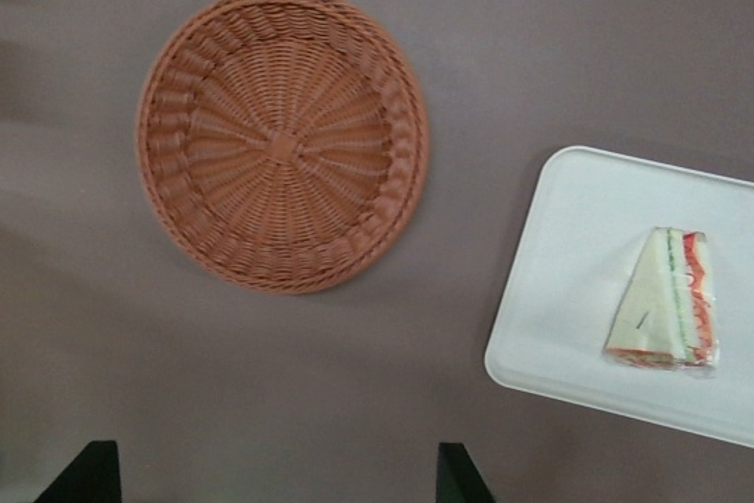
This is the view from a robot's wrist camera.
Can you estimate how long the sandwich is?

close to 142 mm

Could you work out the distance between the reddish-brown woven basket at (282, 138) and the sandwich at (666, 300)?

About 409 mm apart.

